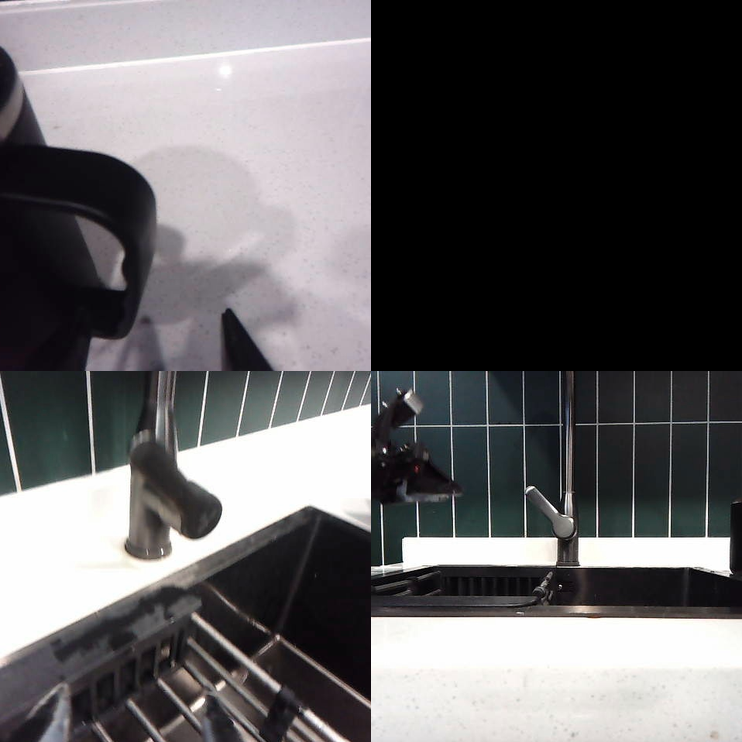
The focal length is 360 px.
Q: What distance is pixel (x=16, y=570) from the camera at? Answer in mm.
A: 320mm
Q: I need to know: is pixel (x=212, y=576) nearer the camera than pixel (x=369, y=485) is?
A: yes
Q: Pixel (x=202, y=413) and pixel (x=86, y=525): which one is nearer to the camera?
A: pixel (x=86, y=525)
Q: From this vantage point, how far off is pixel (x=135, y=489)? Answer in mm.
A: 315mm
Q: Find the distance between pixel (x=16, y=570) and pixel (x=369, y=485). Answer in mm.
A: 513mm
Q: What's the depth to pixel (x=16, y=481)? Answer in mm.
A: 313mm
